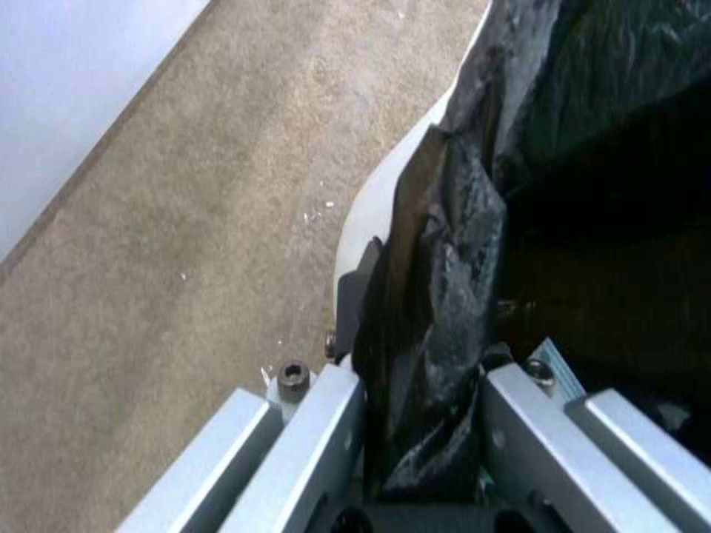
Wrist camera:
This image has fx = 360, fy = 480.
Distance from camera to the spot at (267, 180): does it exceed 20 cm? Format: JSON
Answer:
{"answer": true}
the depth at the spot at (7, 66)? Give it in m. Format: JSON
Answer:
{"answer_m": 0.249}
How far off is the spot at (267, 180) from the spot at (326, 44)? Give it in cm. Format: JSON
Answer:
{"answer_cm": 21.7}
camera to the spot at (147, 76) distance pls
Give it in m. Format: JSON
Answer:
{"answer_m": 0.393}
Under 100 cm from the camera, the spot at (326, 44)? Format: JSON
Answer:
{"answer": true}
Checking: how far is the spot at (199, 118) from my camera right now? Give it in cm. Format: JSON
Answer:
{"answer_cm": 42.0}
